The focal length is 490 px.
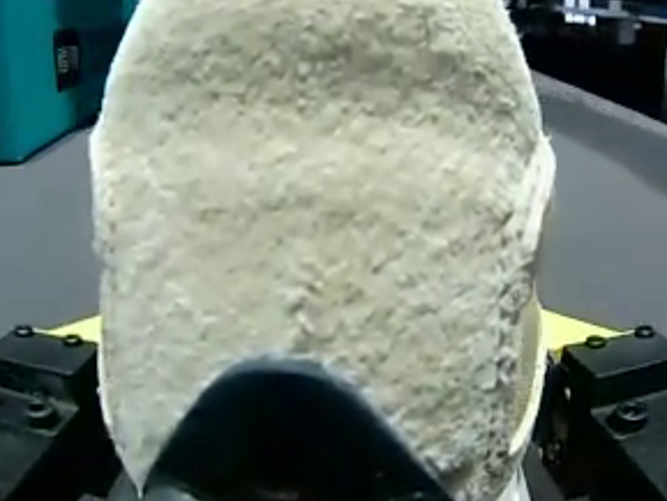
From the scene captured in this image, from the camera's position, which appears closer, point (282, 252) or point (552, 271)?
point (282, 252)

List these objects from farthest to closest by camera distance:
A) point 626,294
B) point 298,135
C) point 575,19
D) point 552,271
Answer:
point 575,19, point 552,271, point 626,294, point 298,135

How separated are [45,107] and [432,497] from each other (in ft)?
1.397

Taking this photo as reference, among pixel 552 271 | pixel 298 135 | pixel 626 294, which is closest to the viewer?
pixel 298 135

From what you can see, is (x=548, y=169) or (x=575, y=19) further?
(x=575, y=19)

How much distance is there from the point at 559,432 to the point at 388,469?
4.2 cm

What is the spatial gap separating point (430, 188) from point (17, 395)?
0.238 ft

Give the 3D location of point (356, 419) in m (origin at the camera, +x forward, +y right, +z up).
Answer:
(0.054, 0.002, -0.020)

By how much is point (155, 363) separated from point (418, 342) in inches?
1.29

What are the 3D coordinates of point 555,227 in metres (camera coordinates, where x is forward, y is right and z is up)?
(0.240, 0.116, 0.008)

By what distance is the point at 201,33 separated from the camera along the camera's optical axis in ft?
0.176

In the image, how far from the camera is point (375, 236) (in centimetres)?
5.6

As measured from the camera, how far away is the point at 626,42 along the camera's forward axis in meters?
2.047

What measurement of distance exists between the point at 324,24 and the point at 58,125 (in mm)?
425

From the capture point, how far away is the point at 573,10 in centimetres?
212.6

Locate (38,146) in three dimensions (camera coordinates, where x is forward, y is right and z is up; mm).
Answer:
(355, -252, 73)

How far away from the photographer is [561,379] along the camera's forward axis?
78mm

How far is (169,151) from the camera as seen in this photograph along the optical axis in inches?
2.25

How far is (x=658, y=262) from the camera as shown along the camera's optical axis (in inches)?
7.86

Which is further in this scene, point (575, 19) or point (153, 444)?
point (575, 19)

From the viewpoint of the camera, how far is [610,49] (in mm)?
2071

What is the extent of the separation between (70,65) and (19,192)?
18.0 cm

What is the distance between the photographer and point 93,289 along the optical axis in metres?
0.196
